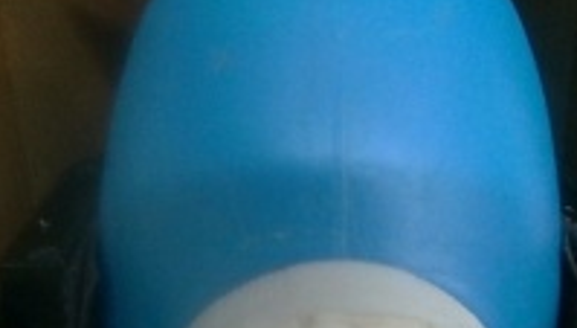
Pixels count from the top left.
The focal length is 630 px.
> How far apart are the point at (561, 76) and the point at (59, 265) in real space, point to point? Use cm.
roughly 8.8 cm
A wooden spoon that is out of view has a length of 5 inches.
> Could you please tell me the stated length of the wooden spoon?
The wooden spoon is stated to be 5 inches long.
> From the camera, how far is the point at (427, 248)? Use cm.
roughly 7.1 cm
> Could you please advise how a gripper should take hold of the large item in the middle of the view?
Grip both sides gently and evenly.
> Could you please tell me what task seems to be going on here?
Possibly grasping or approaching an object.
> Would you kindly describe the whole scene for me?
A smooth, rounded blue object that looks like plastic fills most of the view, with a whitish curved area at the bottom. Dark shapes sit on either side of it, and the background is dim and brownish on the left. The picture is rather blurry.
